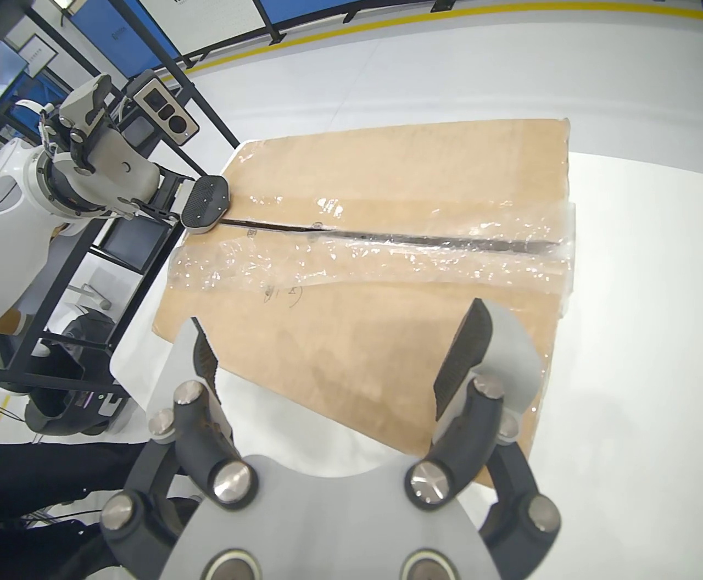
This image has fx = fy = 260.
<question>Judging by depth only, is point <284, 251> nearer to the viewer than point <310, 126>?
A. Yes
B. No</question>
<answer>A. Yes</answer>
<question>How far do you reckon point <54, 275> is from point <284, 251>?
A. 38.6 cm
B. 100.6 cm
C. 62.3 cm</question>
<answer>C. 62.3 cm</answer>
<question>Tell me which of point <403, 306> and point <54, 275> sits nearer to the lens.
A. point <403, 306>
B. point <54, 275></question>
<answer>A. point <403, 306></answer>
<question>Which is the more faraway one, point <339, 392> or point <139, 91>?
A. point <339, 392>
B. point <139, 91></question>
<answer>B. point <139, 91></answer>
<question>How far does point <166, 437> lie from the point of view of this shot?
A. 16.1 cm
B. 7.5 cm</question>
<answer>B. 7.5 cm</answer>
